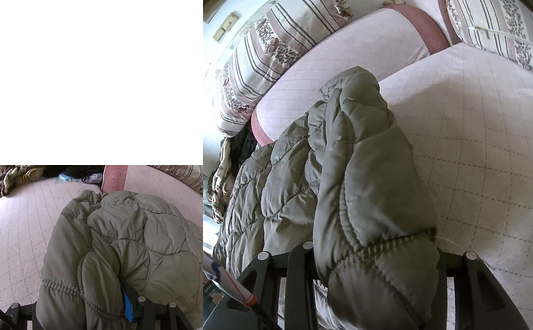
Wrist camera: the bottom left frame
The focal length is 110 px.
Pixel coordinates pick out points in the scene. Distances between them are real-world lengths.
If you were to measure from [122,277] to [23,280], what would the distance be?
181 mm

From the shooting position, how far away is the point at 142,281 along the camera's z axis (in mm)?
124

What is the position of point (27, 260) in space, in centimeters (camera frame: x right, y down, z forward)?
(-15.7, 2.7, 18.7)

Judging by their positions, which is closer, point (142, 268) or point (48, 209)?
point (142, 268)

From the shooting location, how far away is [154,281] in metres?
0.122

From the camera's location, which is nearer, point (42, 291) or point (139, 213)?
point (42, 291)

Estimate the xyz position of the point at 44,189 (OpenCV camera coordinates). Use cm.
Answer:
(-24.8, -26.1, 38.0)

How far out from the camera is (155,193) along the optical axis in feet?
1.380

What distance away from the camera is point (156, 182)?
0.397 m

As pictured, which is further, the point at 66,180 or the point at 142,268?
the point at 66,180

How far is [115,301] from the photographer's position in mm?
87

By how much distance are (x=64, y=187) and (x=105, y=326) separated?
49.5 centimetres

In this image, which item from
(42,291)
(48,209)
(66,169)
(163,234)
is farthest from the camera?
(66,169)

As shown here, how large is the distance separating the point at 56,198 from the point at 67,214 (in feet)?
0.918

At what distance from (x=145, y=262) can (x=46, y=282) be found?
0.390ft

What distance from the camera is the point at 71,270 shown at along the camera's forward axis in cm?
8.8

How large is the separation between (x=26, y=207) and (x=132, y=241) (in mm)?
377

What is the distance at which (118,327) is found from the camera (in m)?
0.078

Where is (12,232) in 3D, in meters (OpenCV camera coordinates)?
(-0.249, -0.045, 0.226)

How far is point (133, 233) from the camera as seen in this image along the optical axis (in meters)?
0.149

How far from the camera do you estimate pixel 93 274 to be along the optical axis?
3.64 inches

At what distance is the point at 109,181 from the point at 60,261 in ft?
1.597

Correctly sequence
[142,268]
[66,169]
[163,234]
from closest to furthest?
[142,268]
[163,234]
[66,169]
